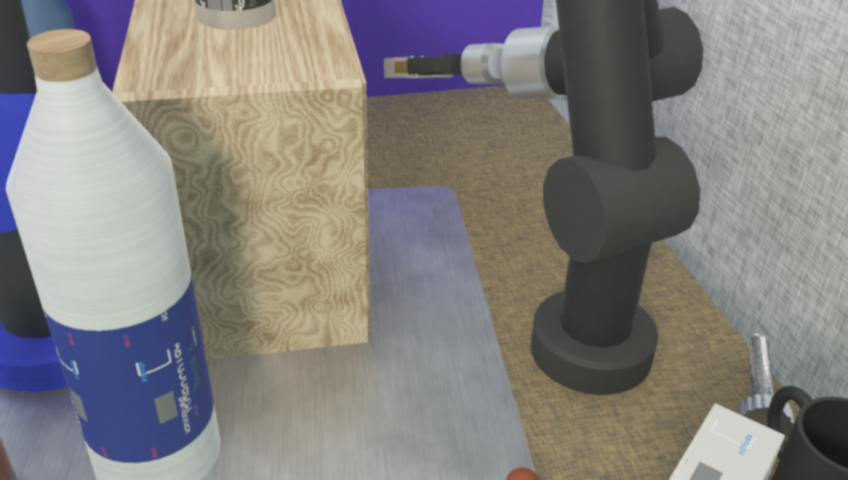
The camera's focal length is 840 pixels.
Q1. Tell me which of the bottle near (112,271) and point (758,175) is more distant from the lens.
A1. Point (758,175)

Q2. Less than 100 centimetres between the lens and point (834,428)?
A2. Yes

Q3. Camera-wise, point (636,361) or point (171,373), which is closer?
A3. Point (171,373)

